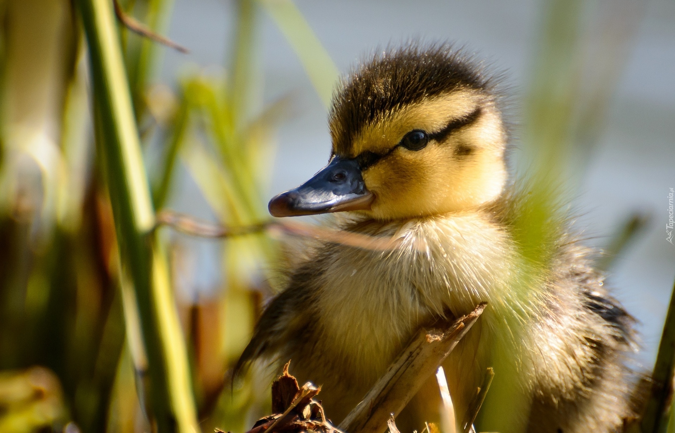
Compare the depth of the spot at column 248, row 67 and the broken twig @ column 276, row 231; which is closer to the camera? broken twig @ column 276, row 231
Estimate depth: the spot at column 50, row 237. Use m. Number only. 0.255
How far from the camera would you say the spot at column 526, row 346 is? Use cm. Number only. 20.4
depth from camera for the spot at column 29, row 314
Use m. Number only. 0.254
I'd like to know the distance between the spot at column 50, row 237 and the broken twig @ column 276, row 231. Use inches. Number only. 2.9
